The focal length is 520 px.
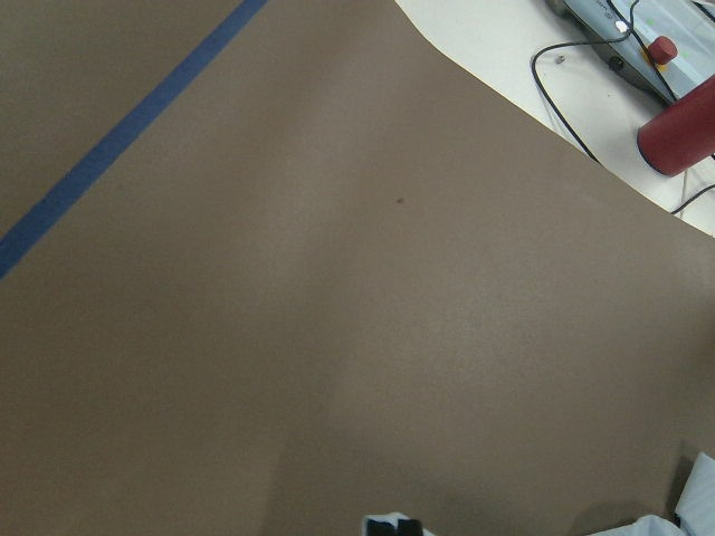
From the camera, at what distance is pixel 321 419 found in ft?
0.69

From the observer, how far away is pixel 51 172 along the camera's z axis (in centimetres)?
20.6

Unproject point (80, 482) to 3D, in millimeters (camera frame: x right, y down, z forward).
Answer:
(-91, 70, 171)

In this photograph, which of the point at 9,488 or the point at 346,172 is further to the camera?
the point at 346,172

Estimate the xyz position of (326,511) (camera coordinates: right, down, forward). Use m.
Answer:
(-0.012, 0.091, 0.196)

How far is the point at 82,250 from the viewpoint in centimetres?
19.9

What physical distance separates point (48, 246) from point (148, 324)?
1.85 inches

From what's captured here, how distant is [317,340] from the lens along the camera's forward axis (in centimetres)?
22.1

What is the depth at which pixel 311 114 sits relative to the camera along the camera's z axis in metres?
0.27

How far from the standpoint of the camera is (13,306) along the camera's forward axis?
183 millimetres

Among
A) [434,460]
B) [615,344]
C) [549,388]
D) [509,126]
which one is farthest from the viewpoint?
[509,126]

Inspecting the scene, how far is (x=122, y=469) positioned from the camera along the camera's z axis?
0.579 feet

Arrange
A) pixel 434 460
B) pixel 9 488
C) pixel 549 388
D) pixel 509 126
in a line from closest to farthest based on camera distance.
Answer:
pixel 9 488, pixel 434 460, pixel 549 388, pixel 509 126

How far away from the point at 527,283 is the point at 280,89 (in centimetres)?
16.4

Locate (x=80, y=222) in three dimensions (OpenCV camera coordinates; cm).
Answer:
(-10.8, -1.9, 20.2)

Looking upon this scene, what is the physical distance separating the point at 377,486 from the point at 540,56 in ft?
1.63

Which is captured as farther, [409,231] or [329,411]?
[409,231]

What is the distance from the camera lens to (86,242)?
20.1 cm

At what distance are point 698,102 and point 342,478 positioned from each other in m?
0.50

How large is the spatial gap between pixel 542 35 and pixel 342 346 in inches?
19.39

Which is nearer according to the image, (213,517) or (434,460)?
(213,517)

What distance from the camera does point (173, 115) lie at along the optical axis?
0.24m

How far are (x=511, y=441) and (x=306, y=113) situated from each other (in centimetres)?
18.7
